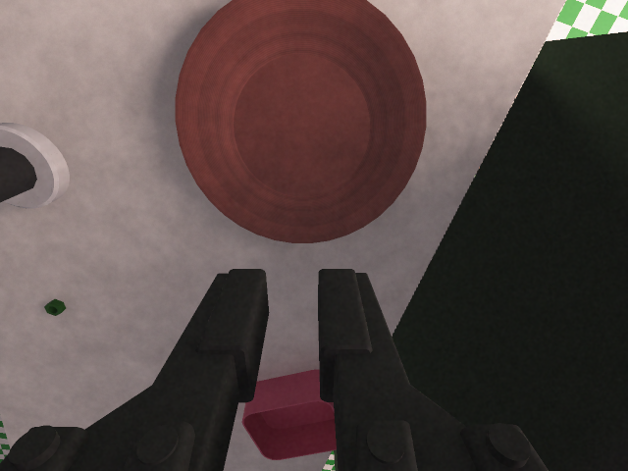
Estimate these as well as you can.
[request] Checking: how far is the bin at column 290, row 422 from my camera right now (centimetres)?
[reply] 57.0 cm
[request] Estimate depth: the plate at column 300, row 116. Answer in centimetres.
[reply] 32.9 cm
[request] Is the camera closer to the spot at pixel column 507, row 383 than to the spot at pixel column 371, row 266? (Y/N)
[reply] N
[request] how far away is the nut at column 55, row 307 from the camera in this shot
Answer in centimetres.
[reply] 43.2 cm
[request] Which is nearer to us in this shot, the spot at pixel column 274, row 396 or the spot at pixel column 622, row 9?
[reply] the spot at pixel column 274, row 396
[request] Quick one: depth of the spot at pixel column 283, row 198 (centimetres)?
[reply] 36.9 cm
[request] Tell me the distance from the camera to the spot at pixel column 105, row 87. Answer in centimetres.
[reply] 31.7 cm
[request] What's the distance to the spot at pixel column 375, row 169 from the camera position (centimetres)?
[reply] 35.0 cm
